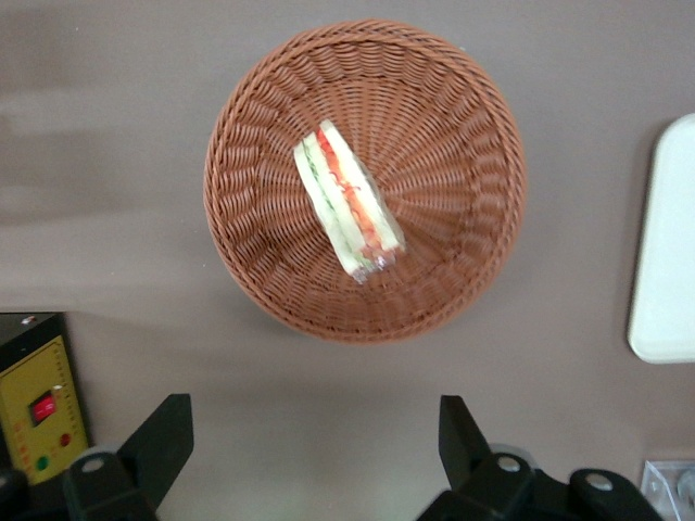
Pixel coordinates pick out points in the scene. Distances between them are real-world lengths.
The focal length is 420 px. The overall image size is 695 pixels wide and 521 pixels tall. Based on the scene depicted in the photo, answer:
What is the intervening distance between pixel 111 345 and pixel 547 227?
51.1cm

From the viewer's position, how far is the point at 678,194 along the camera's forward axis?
431 millimetres

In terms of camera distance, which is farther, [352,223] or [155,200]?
[155,200]

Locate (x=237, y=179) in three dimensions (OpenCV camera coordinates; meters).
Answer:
(-0.108, -0.083, 0.402)

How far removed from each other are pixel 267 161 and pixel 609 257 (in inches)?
14.83

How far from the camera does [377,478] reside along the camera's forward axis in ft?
1.772

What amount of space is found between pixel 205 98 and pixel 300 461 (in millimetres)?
440

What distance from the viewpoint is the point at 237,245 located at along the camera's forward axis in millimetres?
409

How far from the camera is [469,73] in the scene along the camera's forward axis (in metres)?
0.351

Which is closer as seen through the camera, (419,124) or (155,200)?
(419,124)

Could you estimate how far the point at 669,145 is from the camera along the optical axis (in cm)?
41.6

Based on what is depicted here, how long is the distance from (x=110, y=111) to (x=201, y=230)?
0.146 metres

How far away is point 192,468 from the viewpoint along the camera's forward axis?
0.541 metres

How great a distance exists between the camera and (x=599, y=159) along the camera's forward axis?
0.425 metres

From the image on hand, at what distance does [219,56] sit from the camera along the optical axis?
0.404 meters

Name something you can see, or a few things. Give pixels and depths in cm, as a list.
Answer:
- cream tray (668,250): 44.8 cm
- sandwich (348,201): 34.3 cm
- reddish-brown wicker basket (456,141): 40.9 cm
- yellow control box (38,413): 43.9 cm

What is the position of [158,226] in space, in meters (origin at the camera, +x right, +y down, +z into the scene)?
(-0.207, -0.043, 0.452)
